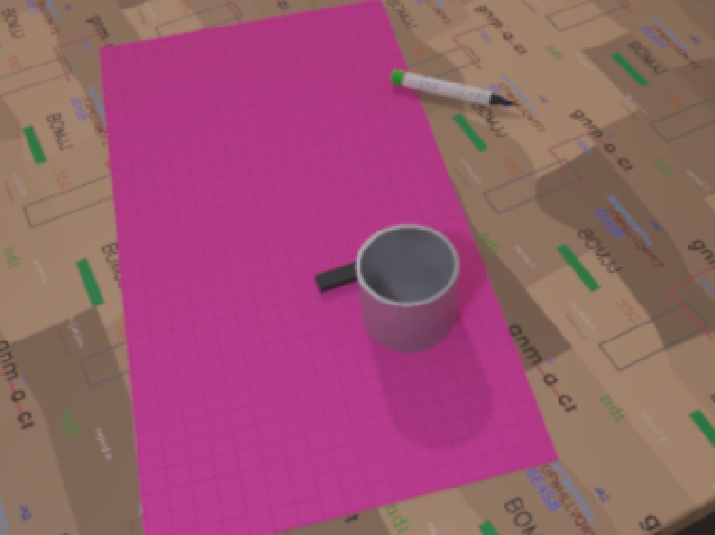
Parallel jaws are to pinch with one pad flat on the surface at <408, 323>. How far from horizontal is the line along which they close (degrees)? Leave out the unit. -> 1
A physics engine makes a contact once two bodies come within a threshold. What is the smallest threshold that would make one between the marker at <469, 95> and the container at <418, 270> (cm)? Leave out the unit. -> 18.4
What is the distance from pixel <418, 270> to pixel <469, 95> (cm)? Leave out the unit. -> 18.9
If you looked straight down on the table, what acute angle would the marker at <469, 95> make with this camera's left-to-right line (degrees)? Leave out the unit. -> 22
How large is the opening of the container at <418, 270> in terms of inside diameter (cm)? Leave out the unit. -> 6.3
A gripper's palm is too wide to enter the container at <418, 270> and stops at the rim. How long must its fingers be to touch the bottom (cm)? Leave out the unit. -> 4.8
